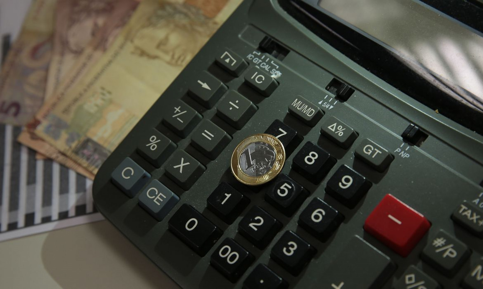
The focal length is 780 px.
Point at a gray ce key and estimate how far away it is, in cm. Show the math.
Pixel: (157, 199)
Edges: (145, 187), (169, 211)
Span in pixels = √((169 - 145)² + (211 - 187)²) = 34 px
True span ≈ 1.6 cm
Depth = focal length × true span / span in pixels = 780 × 1.6 / 34 = 36.7 cm
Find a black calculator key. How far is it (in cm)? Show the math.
Pixel: (194, 229)
Edges: (174, 213), (212, 245)
Span in pixels = √((212 - 174)² + (245 - 213)²) = 50 px
True span ≈ 2.3 cm
Depth = focal length × true span / span in pixels = 780 × 2.3 / 50 = 35.9 cm
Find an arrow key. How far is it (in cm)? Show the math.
Pixel: (206, 89)
Edges: (190, 82), (221, 96)
Span in pixels = √((221 - 190)² + (96 - 82)²) = 34 px
True span ≈ 1.7 cm
Depth = focal length × true span / span in pixels = 780 × 1.7 / 34 = 39.0 cm
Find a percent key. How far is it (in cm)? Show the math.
Pixel: (155, 147)
Edges: (141, 138), (169, 155)
Span in pixels = √((169 - 141)² + (155 - 138)²) = 33 px
True span ≈ 1.6 cm
Depth = focal length × true span / span in pixels = 780 × 1.6 / 33 = 37.8 cm
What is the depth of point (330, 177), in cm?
35.4
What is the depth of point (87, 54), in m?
0.477
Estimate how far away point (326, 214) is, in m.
0.346
